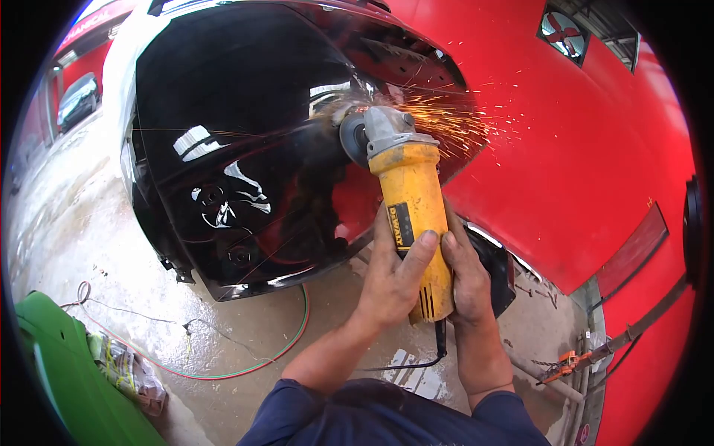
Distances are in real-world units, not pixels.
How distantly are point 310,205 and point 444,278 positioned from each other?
0.591ft

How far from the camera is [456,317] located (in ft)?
0.848

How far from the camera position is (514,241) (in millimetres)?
2369

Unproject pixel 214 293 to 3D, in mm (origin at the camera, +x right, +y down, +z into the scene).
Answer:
(-163, 71, 223)

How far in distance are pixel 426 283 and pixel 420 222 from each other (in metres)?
0.065

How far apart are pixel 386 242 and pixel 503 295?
2207 millimetres

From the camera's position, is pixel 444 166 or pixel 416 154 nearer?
pixel 416 154

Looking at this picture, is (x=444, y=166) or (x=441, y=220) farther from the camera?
(x=444, y=166)

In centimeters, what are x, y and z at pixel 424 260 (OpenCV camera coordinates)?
(6.7, 2.6, 20.9)

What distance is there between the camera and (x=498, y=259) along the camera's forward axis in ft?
6.760

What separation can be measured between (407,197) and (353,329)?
0.529ft

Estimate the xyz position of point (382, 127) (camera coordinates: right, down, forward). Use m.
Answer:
(0.032, -0.116, 0.233)

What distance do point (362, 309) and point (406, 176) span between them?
0.494ft

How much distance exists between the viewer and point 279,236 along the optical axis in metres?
0.257

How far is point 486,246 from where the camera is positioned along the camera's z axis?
2.115 meters

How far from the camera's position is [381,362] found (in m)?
1.386

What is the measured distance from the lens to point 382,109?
0.771ft

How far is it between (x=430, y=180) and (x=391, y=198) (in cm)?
4.6

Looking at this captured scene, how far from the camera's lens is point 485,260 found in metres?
2.027

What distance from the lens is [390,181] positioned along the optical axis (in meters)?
0.234
